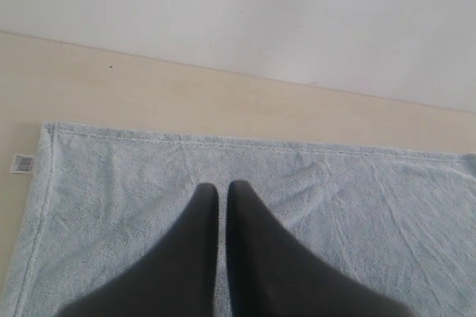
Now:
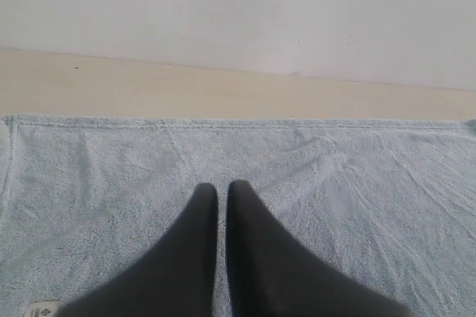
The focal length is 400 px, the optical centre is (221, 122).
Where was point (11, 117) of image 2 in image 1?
[52, 125]
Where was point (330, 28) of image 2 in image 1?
[352, 48]
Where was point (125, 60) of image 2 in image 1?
[155, 59]
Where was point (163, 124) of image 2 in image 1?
[180, 140]
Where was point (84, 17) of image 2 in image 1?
[121, 20]
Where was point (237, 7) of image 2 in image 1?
[264, 23]
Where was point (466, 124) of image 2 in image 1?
[464, 157]
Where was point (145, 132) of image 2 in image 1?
[163, 148]
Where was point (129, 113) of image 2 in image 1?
[151, 124]
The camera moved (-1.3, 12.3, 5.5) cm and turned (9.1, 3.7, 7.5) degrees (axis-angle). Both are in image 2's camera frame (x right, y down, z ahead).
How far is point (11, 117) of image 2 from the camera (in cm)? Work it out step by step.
Same point in image 1: (52, 125)
Lens distortion: small
Without the rotation = (52, 125) rotated by (-9.1, -3.7, -7.5) degrees = (23, 215)
Shift in y = 215 − 117 = 98 px
Pixels from centre = 215 − 122 = 93 px
Depth = (focal length × move down − pixels from centre × move ahead) ÷ shift = (400 × 12.3 − 93 × 5.5) ÷ 98 = (4920 − 511.5) ÷ 98 = 4408.5 ÷ 98 = 45.0 cm
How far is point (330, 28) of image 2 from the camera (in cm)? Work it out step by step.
Same point in image 1: (352, 48)
Lens distortion: small
Without the rotation = (352, 48) rotated by (-9.1, -3.7, -7.5) degrees = (316, 99)
Shift in y = 99 − 28 = 71 px
Pixels from centre = 99 − 122 = -23 px
Depth = (focal length × move down − pixels from centre × move ahead) ÷ shift = (400 × 12.3 − (-23) × 5.5) ÷ 71 = (4920 − (-126.5)) ÷ 71 = 5046.5 ÷ 71 = 71.1 cm
